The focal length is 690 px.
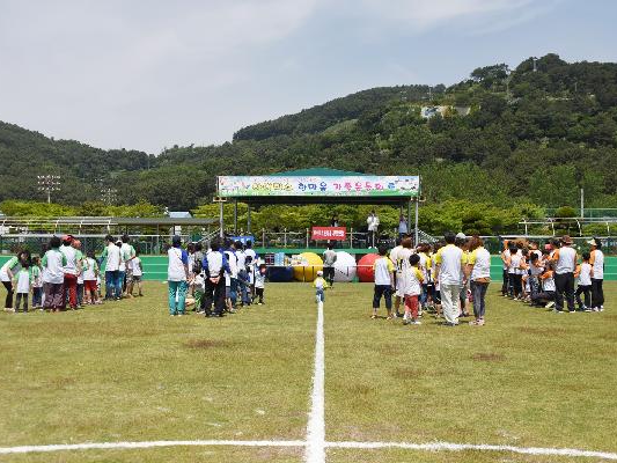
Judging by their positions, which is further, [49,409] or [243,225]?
[243,225]

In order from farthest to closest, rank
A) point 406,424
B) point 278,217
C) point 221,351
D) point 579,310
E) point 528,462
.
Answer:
point 278,217
point 579,310
point 221,351
point 406,424
point 528,462

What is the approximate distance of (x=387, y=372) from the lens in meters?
8.91

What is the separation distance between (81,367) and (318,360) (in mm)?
3168

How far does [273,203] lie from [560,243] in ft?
64.4

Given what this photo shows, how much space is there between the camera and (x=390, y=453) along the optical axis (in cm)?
549

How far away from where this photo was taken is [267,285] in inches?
1073

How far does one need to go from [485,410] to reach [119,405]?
368 cm

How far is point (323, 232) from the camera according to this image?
3237cm

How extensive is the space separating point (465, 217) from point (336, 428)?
178ft

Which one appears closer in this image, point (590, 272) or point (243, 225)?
point (590, 272)

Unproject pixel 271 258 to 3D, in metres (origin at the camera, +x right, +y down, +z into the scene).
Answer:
(-1.62, 1.19, 30.38)

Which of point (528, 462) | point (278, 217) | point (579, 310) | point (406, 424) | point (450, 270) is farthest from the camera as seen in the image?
point (278, 217)

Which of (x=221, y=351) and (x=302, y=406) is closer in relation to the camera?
(x=302, y=406)

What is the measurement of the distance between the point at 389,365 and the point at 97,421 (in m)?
4.28

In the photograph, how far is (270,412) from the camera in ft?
22.3

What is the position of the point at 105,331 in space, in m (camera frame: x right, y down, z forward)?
(-3.69, 1.82, 12.71)

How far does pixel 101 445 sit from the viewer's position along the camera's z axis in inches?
224

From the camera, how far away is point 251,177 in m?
31.3

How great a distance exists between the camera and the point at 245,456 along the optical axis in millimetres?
5396

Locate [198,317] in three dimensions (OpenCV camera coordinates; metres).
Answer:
(-2.43, 1.91, 15.40)

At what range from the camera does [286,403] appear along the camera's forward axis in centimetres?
717

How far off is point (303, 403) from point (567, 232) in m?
42.3
